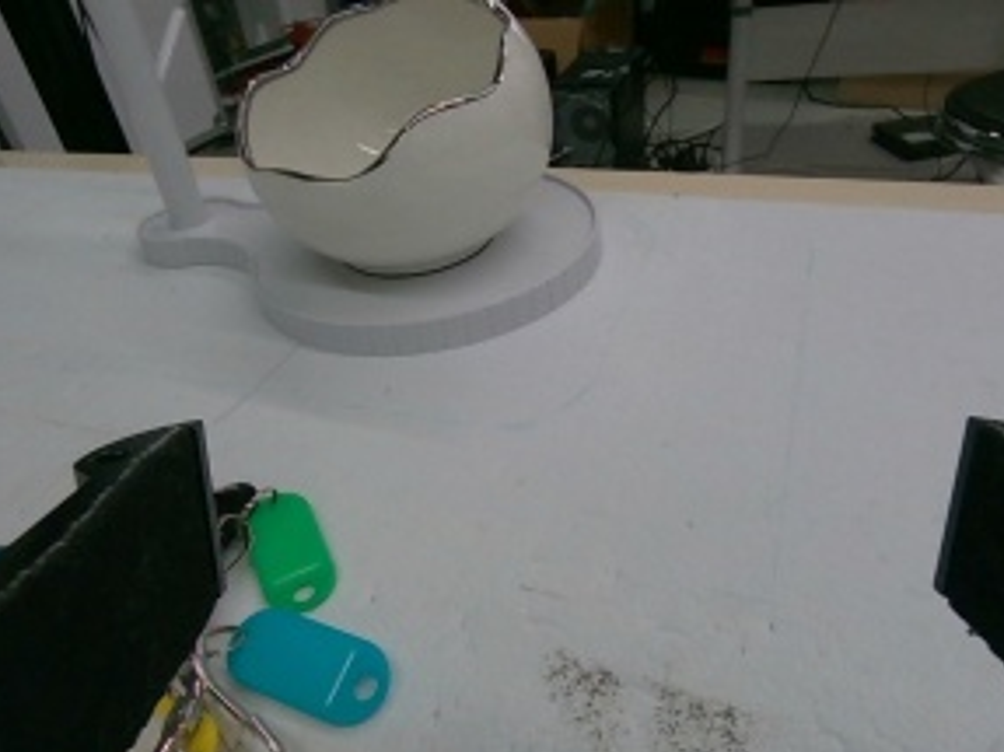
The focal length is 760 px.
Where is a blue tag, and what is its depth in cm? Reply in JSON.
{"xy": [302, 662], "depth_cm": 19.3}
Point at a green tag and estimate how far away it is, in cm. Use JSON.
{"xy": [288, 550], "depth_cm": 22.5}
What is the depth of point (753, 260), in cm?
33.9
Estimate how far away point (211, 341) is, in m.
0.340
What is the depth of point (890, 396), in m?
0.258
